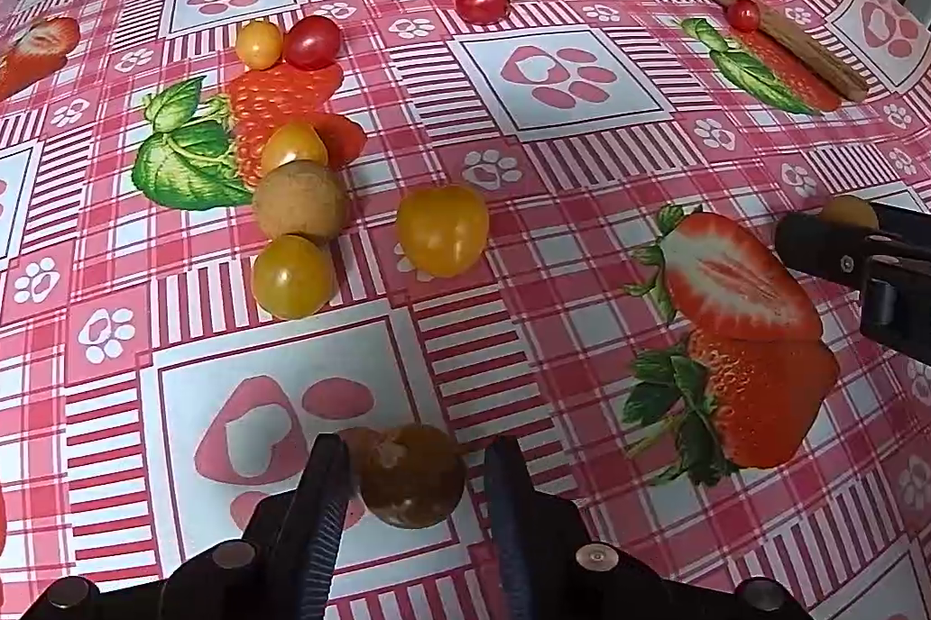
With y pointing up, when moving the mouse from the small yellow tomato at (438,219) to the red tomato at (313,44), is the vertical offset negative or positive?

Positive.

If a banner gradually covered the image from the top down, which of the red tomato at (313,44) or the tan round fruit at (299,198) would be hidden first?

The red tomato.

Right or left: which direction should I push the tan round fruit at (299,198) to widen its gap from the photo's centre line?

Left.

